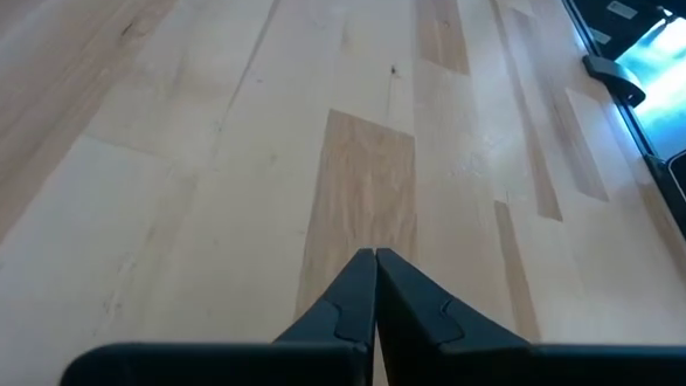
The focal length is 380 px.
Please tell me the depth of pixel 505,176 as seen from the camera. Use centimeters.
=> Depth: 20.4 centimeters.
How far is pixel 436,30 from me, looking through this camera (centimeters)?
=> Around 27.0 centimeters.
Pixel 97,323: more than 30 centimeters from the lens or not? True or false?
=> false
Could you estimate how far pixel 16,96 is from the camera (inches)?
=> Somewhere near 5.3 inches.
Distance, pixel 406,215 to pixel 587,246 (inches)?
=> It's about 4.1 inches.
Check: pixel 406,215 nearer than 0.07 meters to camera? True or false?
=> false
